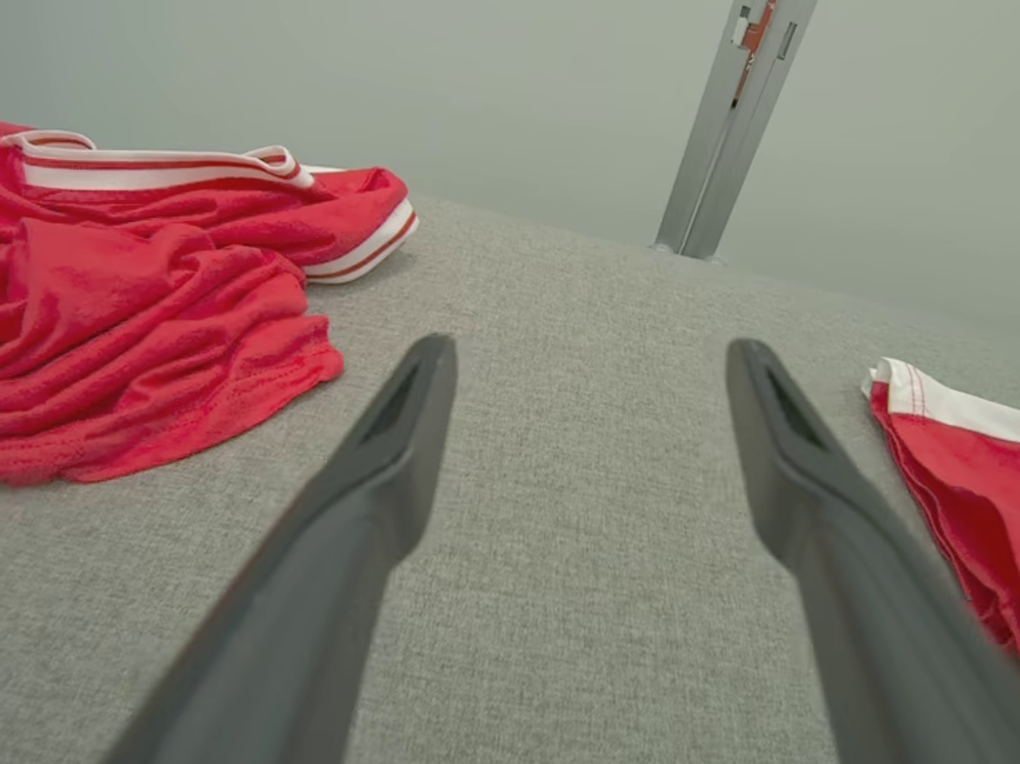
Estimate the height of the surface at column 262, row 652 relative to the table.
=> 12.7 centimetres.
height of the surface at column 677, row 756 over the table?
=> 0.0 centimetres.
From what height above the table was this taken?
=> 19.2 centimetres.
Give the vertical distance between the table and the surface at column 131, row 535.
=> 0.0 centimetres.
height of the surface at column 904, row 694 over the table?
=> 14.0 centimetres.
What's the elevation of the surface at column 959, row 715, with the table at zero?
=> 14.2 centimetres.
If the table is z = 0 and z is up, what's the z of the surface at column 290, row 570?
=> 12.7 centimetres.
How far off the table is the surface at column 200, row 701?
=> 12.8 centimetres.
